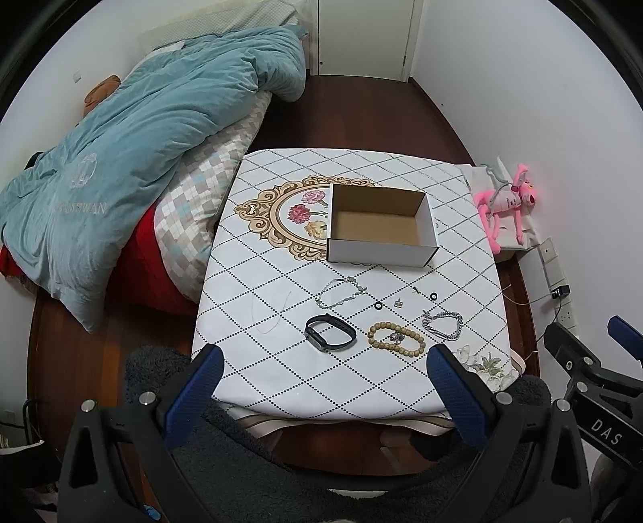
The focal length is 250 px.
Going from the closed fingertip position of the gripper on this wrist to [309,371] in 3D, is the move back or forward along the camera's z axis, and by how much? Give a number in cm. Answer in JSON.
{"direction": "forward", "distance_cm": 21.9}

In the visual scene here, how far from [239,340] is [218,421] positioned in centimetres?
13.4

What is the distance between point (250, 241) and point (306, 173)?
207 millimetres

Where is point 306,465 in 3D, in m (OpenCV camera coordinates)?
(-0.055, 0.609, 0.610)

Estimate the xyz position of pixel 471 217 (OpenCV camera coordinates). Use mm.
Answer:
(337, -128, 481)

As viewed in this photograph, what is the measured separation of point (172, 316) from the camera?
2.748 ft

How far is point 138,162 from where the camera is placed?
0.349 m

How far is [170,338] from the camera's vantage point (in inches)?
31.63

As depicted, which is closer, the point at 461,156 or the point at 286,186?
the point at 286,186

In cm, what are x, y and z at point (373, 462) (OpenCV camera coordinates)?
(16.1, 60.9, 61.5)

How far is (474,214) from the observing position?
486 mm

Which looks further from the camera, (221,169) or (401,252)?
(221,169)

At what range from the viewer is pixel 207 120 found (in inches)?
18.22

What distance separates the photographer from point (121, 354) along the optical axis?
75.8 cm

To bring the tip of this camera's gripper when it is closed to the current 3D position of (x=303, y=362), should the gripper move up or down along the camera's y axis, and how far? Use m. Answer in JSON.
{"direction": "down", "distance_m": 0.100}

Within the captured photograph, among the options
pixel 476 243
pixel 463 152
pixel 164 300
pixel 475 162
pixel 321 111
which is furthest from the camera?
pixel 321 111

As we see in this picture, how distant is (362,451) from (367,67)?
2.720 meters

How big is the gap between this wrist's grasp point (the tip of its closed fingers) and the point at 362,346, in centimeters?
25.6

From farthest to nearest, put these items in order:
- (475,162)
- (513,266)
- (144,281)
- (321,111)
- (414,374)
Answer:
(321,111) → (475,162) → (513,266) → (144,281) → (414,374)

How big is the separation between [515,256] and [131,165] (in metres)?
1.351

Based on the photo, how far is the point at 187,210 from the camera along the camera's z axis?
44.7 centimetres

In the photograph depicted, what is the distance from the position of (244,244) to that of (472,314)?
44.1 centimetres

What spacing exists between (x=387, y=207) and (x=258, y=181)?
287 millimetres

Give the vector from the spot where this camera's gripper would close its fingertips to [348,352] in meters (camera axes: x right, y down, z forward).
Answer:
(0.037, 0.086, 0.233)

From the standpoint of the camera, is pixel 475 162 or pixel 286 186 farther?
pixel 475 162

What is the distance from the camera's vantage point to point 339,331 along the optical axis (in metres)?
0.377

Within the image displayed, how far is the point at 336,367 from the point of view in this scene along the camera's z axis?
35.3cm
